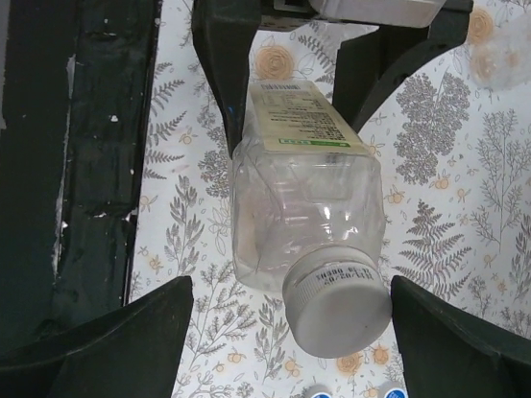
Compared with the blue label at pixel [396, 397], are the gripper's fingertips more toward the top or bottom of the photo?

Top

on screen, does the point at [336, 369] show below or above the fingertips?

Below

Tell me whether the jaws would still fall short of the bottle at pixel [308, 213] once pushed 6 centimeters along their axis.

No

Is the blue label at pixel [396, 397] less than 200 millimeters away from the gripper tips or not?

No

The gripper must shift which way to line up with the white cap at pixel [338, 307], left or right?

right

